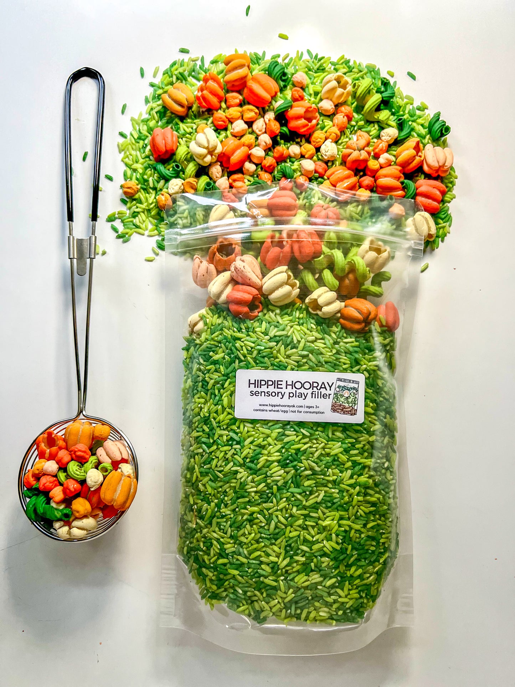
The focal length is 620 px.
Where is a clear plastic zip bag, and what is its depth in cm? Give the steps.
Pixel: (288, 419)
Endpoints: (284, 652), (291, 185)
Span in the image = √((291 - 284)² + (652 - 185)²) = 467 px
Actual span ≈ 22.1 cm
Distance from the camera = focal length × actual span / span in the image = 620 × 22.1 / 467 = 29.3 cm
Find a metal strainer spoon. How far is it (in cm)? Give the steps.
Pixel: (80, 262)
Endpoints: (73, 541), (86, 66)
Span in the image = √((86 - 73)² + (541 - 66)²) = 475 px
Actual span ≈ 25.3 cm
Distance from the camera = focal length × actual span / span in the image = 620 × 25.3 / 475 = 33.0 cm
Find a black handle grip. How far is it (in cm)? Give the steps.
Pixel: (97, 141)
Endpoints: (73, 220), (85, 66)
Span in the image = √((85 - 73)² + (220 - 66)²) = 154 px
Actual span ≈ 8.4 cm
Distance from the camera = focal length × actual span / span in the image = 620 × 8.4 / 154 = 33.8 cm
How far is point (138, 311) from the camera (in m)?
0.345
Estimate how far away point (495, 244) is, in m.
0.347
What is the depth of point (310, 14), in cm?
35.7
